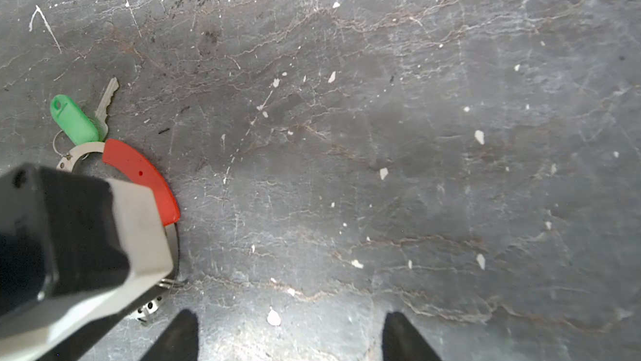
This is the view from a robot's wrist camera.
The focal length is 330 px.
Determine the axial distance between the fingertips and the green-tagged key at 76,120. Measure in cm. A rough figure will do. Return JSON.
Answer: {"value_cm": 17}
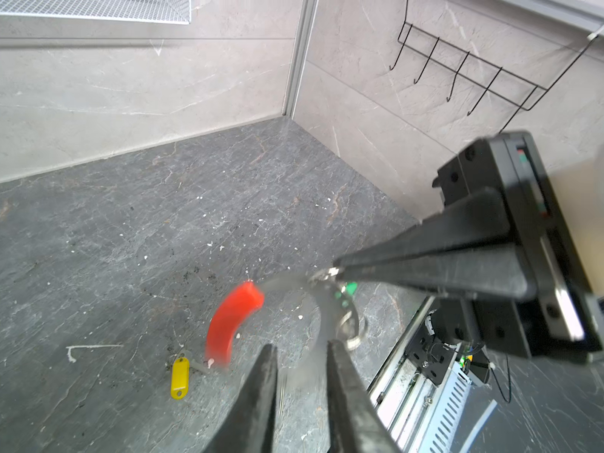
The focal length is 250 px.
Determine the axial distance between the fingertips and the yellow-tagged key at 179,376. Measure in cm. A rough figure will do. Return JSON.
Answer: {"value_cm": 17}
